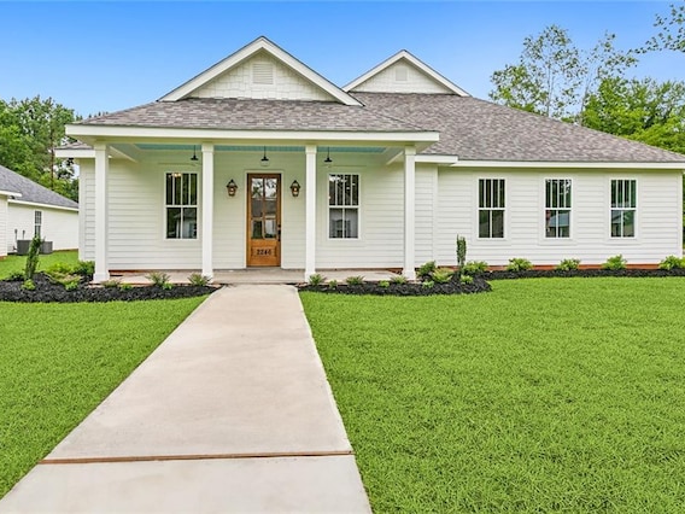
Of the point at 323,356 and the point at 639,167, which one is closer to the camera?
the point at 323,356

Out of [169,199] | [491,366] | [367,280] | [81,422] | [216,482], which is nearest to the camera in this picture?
[216,482]

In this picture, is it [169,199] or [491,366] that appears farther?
[169,199]

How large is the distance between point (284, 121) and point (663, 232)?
11.2 m

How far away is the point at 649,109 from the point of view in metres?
27.6

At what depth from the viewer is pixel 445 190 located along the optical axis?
42.1 ft

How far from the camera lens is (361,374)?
412cm

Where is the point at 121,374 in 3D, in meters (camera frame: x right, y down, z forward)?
(-1.92, 1.02, 4.18)

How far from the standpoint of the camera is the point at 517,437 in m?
2.85

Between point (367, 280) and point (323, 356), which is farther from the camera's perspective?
point (367, 280)

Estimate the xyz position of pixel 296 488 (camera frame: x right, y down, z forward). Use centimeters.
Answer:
(-22, 110, 226)

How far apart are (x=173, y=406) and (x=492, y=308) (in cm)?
538

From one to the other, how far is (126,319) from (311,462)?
4998 millimetres

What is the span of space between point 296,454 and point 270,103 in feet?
32.3

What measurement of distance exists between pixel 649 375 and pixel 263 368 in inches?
133

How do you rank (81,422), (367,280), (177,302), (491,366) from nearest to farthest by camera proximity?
(81,422) < (491,366) < (177,302) < (367,280)

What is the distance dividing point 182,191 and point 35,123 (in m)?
45.7

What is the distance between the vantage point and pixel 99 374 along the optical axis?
4.18m

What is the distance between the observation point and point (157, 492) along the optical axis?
2237mm

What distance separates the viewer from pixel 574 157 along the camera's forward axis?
510 inches

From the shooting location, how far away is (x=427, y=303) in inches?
312

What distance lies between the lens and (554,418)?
316cm

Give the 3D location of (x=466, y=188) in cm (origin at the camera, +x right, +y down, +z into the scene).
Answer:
(339, -187, 1289)
